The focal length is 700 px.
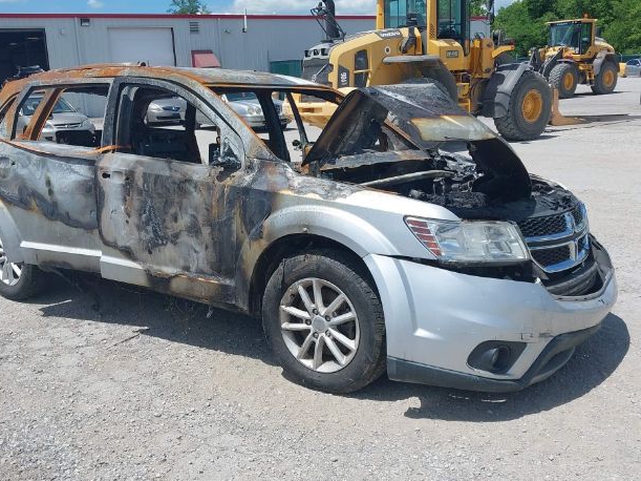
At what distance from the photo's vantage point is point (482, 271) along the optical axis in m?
3.53

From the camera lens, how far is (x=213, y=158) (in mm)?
4608

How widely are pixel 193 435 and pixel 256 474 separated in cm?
49

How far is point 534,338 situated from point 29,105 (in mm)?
4231

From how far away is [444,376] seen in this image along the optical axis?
11.7ft

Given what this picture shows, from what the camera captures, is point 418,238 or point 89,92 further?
point 89,92

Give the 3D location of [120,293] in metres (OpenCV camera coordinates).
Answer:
(-1.66, 0.44, 5.74)

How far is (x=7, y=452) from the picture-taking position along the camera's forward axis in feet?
11.0

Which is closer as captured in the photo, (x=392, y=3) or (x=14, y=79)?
(x=14, y=79)

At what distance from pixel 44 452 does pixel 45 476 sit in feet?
0.74

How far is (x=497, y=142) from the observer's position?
4.26 m

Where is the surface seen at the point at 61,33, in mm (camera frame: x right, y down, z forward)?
(-11784, -9431, 31216)

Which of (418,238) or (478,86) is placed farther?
(478,86)

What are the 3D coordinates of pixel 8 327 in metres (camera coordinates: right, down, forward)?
(-2.28, 0.64, 5.04)

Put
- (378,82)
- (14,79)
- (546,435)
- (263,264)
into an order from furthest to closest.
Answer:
1. (378,82)
2. (14,79)
3. (263,264)
4. (546,435)

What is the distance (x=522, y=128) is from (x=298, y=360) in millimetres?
12175

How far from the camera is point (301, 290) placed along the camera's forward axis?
390 centimetres

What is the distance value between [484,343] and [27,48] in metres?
35.5

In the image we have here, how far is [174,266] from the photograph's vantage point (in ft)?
14.5

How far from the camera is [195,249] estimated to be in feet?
14.2

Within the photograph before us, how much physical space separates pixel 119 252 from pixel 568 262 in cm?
281

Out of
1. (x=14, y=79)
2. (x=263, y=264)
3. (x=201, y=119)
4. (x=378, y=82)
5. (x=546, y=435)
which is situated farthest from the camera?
(x=378, y=82)

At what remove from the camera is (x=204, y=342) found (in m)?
4.68
